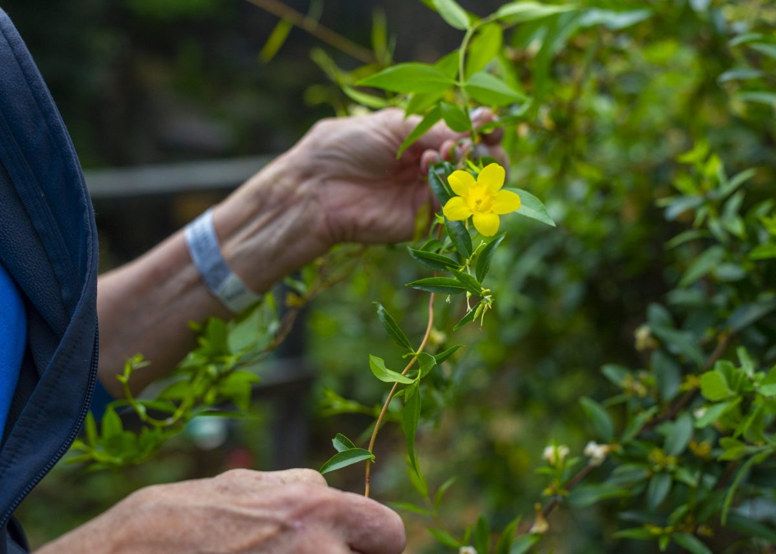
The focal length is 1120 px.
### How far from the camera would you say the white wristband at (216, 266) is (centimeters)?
The depth is 75.8 cm.

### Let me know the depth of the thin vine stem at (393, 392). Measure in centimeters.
That's 55.0 cm.

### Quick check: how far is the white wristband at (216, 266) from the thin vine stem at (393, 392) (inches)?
Roughly 9.7 in.

